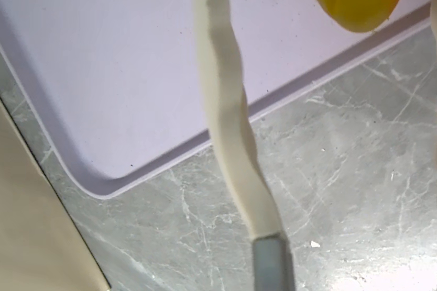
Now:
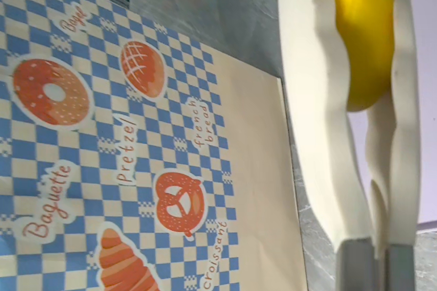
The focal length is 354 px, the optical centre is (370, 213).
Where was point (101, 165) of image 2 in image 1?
out of view
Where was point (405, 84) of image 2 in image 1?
moved
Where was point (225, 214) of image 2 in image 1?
out of view
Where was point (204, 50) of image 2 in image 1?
out of view
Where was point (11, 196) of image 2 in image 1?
out of view
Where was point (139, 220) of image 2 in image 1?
out of view
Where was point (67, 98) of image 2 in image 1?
out of view
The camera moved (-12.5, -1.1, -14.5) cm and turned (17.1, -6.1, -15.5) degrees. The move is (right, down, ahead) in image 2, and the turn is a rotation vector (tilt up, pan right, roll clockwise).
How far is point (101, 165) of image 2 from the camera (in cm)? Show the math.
In image 1: out of view, so can't triangulate
Depth ≈ 26.1 cm
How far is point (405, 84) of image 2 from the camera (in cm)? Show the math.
In image 1: it moved, so can't triangulate
Depth ≈ 9.3 cm
